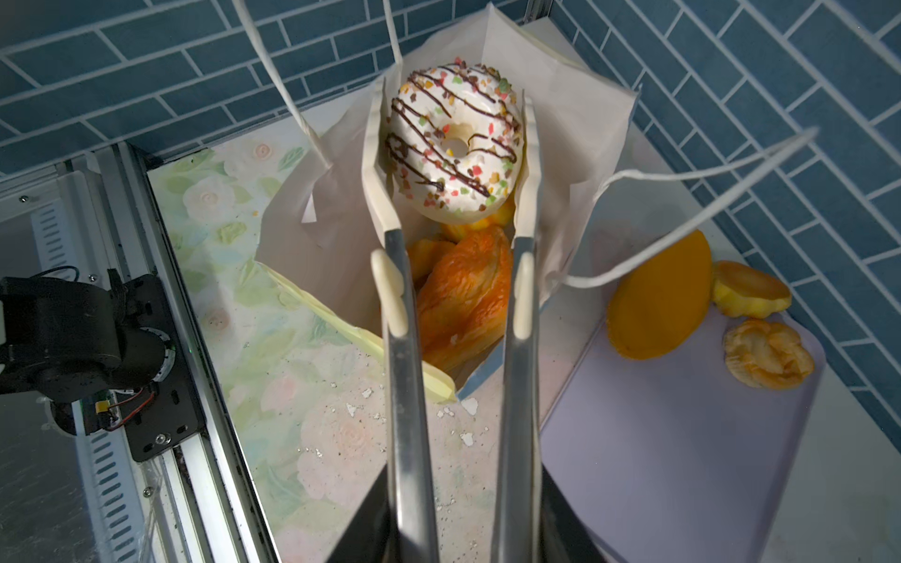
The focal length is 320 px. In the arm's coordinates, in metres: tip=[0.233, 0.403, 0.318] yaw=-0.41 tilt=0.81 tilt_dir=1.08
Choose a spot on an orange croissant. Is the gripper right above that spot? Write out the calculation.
Orange croissant: pixel (463, 302)
Going straight down, the gripper lands at: (435, 429)
Gap right in the picture ≈ 0.016 m
Gap up in the picture ≈ 0.089 m
Picture right, in the arm's axes = (cos(yaw), sin(yaw)) = (cos(-0.41), sin(-0.41)) = (0.917, -0.399)
Picture up, in the arm's axes = (-sin(yaw), cos(yaw)) = (0.399, 0.917)
Move = gap right × picture right + gap up × picture up = 0.016 × (0.917, -0.399) + 0.089 × (0.399, 0.917) = (0.050, 0.075) m
Target = tip + move = (0.233, 0.403) + (0.050, 0.075) = (0.283, 0.478) m
Distance to move = √(0.050² + 0.075²) = 0.090 m
Lined up (within 0.02 m)? 0.090 ≥ 0.02, so no
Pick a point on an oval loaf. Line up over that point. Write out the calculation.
Oval loaf: pixel (658, 302)
Going straight down, the gripper lands at: (435, 429)
Gap right in the picture ≈ 0.261 m
Gap up in the picture ≈ 0.131 m
Picture right, in the arm's axes = (cos(yaw), sin(yaw)) = (cos(-0.41), sin(-0.41)) = (0.917, -0.399)
Picture up, in the arm's axes = (-sin(yaw), cos(yaw)) = (0.399, 0.917)
Move = gap right × picture right + gap up × picture up = 0.261 × (0.917, -0.399) + 0.131 × (0.399, 0.917) = (0.292, 0.016) m
Target = tip + move = (0.233, 0.403) + (0.292, 0.016) = (0.525, 0.419) m
Distance to move = √(0.292² + 0.016²) = 0.292 m
Lined up before moving (within 0.02 m)? 0.292 ≥ 0.02, so no
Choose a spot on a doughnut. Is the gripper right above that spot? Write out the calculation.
Doughnut: pixel (439, 171)
Going straight down, the gripper lands at: (435, 429)
Gap right in the picture ≈ -0.006 m
Gap up in the picture ≈ 0.107 m
Picture right, in the arm's axes = (cos(yaw), sin(yaw)) = (cos(-0.41), sin(-0.41)) = (0.917, -0.399)
Picture up, in the arm's axes = (-sin(yaw), cos(yaw)) = (0.399, 0.917)
Move = gap right × picture right + gap up × picture up = -0.006 × (0.917, -0.399) + 0.107 × (0.399, 0.917) = (0.037, 0.101) m
Target = tip + move = (0.233, 0.403) + (0.037, 0.101) = (0.270, 0.504) m
Distance to move = √(0.037² + 0.101²) = 0.108 m
Lined up (within 0.02 m)? 0.108 ≥ 0.02, so no
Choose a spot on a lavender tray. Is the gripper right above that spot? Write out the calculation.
Lavender tray: pixel (658, 438)
Going straight down, the gripper lands at: (435, 429)
Gap right in the picture ≈ 0.273 m
Gap up in the picture ≈ -0.012 m
Picture right, in the arm's axes = (cos(yaw), sin(yaw)) = (cos(-0.41), sin(-0.41)) = (0.917, -0.399)
Picture up, in the arm's axes = (-sin(yaw), cos(yaw)) = (0.399, 0.917)
Move = gap right × picture right + gap up × picture up = 0.273 × (0.917, -0.399) + (-0.012) × (0.399, 0.917) = (0.246, -0.120) m
Target = tip + move = (0.233, 0.403) + (0.246, -0.120) = (0.479, 0.283) m
Distance to move = √(0.246² + (-0.120)²) = 0.274 m
Lined up (within 0.02 m)? 0.274 ≥ 0.02, so no
